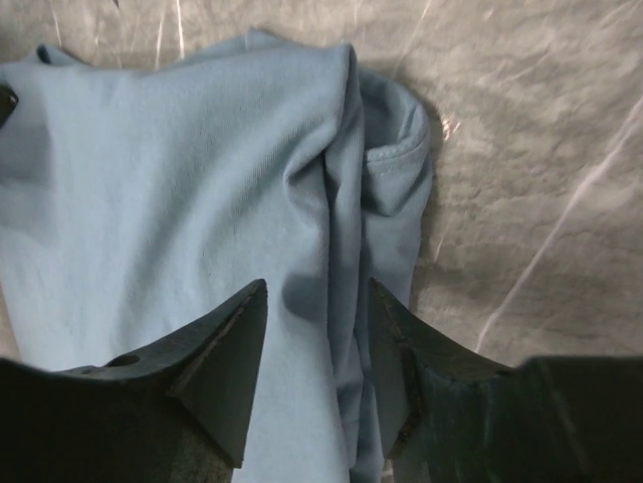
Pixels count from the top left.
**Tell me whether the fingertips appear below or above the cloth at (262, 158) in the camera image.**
below

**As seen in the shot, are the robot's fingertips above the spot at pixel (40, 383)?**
yes

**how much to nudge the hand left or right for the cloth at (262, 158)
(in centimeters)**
2.0 cm to the left

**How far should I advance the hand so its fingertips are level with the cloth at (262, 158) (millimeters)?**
36 mm

